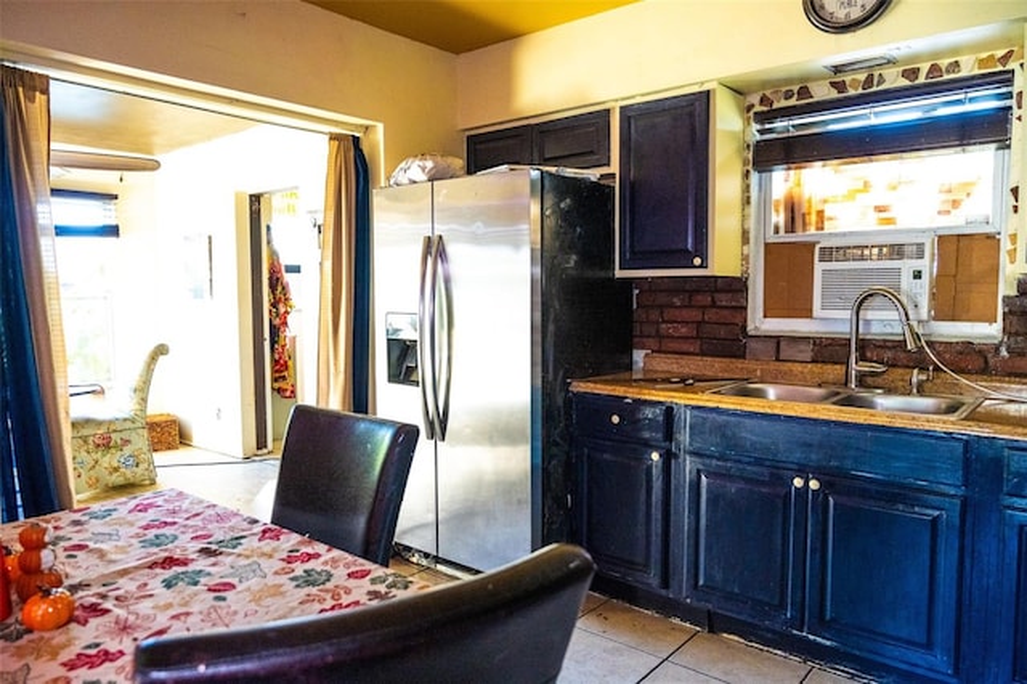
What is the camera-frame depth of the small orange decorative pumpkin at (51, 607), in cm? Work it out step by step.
Edge pixels: (21, 609), (74, 609)
Real size across the line of sight ≈ 8.1 cm
Apparent size = 74 - 21 = 53 px
Focal length ≈ 680 px
Depth = focal length × real size / apparent size = 680 × 8.1 / 53 = 103.9 cm
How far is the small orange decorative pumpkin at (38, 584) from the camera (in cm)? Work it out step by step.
Edge pixels: (15, 592), (60, 573)
Real size across the line of sight ≈ 8.1 cm
Apparent size = √((60 - 15)² + (592 - 573)²) = 49 px
Depth = focal length × real size / apparent size = 680 × 8.1 / 49 = 112.4 cm
